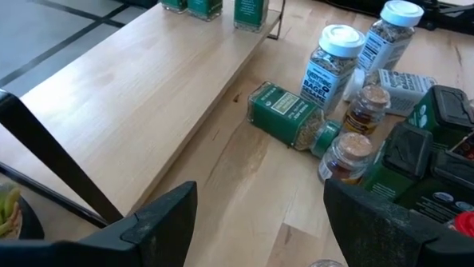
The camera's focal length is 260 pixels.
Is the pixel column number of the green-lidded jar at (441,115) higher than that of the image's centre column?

yes

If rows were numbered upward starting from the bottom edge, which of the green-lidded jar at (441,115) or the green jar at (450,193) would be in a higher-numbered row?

the green-lidded jar

